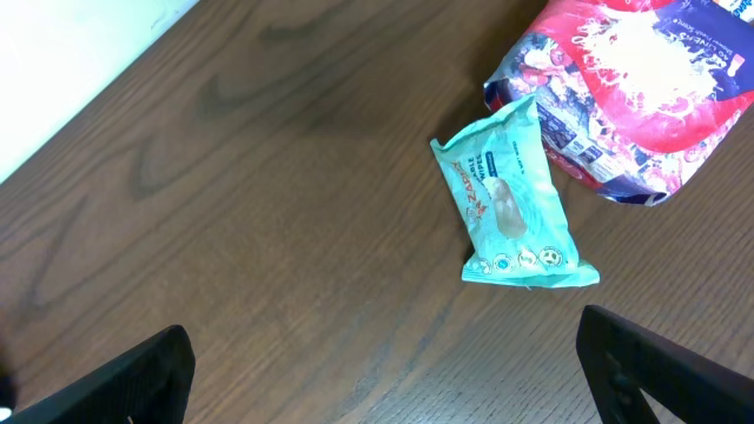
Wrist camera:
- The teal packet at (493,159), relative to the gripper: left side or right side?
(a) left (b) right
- (b) right
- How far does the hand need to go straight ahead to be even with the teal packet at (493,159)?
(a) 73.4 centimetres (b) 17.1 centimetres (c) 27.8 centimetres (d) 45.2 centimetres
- (b) 17.1 centimetres
